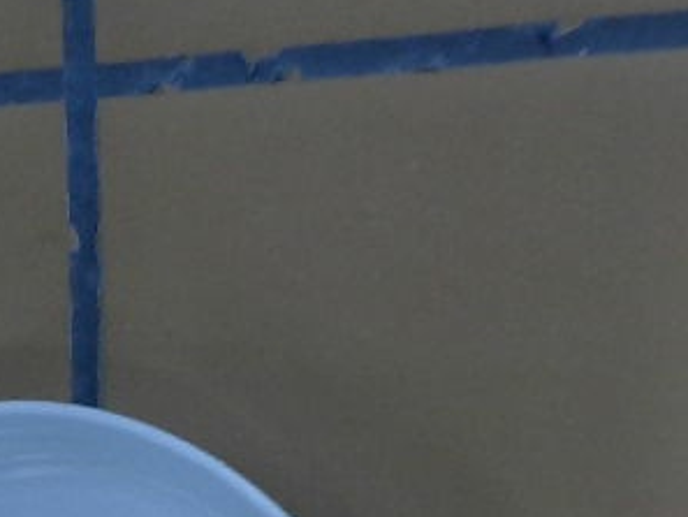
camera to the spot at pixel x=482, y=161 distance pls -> 11.0 in
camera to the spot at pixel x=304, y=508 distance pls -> 11.2 in
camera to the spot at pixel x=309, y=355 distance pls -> 11.2 in
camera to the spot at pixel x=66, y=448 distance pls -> 11.1 in
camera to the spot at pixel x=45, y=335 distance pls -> 11.8 in
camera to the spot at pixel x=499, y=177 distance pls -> 10.9 in
